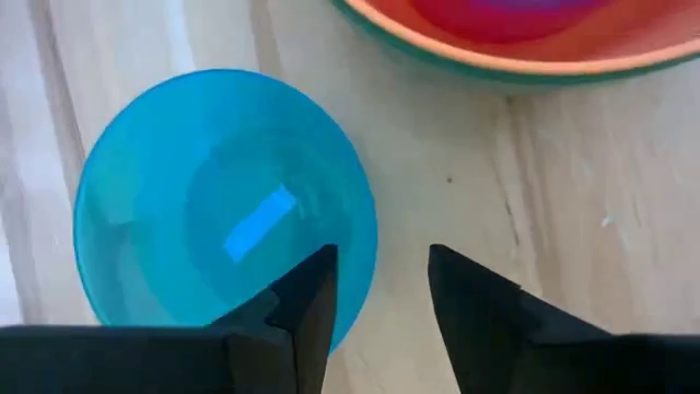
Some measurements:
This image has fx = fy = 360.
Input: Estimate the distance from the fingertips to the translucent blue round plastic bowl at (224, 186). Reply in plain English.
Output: The Euclidean distance from the gripper fingertips to the translucent blue round plastic bowl is 0.10 meters.
